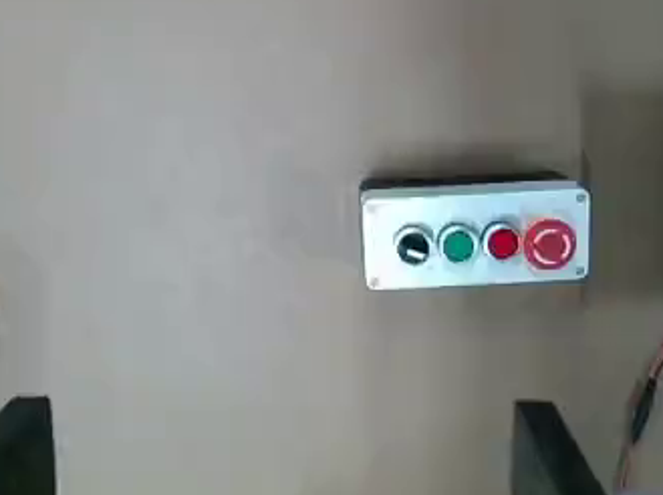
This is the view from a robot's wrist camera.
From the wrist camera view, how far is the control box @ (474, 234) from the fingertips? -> 17.5 in
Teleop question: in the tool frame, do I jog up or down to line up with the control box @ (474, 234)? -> down
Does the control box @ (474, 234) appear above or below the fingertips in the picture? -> above
